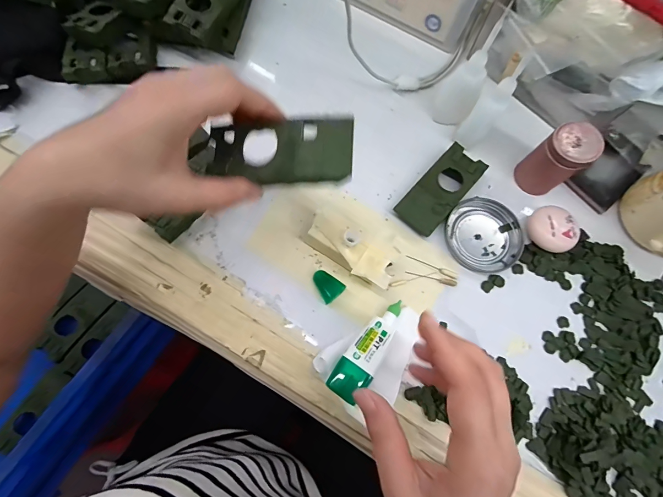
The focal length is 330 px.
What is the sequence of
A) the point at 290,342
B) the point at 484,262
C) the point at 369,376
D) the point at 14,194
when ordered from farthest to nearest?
the point at 484,262
the point at 290,342
the point at 369,376
the point at 14,194

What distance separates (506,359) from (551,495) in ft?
0.36

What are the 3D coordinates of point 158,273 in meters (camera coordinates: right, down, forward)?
(-0.166, 0.025, 0.313)

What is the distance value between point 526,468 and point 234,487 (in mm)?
251

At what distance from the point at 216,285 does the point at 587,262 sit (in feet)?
1.23

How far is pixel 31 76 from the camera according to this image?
37.0 centimetres

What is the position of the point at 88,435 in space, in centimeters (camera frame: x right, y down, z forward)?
(-33.2, 25.5, 44.0)

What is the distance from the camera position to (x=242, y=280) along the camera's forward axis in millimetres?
322

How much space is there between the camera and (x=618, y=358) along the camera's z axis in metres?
0.32

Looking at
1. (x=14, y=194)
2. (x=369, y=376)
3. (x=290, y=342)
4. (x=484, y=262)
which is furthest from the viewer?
(x=484, y=262)

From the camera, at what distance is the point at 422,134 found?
386 millimetres

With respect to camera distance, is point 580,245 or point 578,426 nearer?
point 578,426

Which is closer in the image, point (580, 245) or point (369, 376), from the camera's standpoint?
point (369, 376)

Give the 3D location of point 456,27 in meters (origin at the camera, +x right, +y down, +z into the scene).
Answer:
(0.148, -0.262, 0.402)

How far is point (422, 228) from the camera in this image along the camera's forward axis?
339 mm

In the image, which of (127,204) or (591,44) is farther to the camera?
(591,44)

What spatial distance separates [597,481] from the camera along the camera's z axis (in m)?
0.27

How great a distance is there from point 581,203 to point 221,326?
40.1 cm

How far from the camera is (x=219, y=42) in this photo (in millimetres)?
376

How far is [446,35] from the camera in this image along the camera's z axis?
1.353 feet

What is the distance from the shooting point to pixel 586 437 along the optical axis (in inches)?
11.14

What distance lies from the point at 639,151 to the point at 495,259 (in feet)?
0.74

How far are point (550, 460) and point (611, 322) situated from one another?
5.70 inches
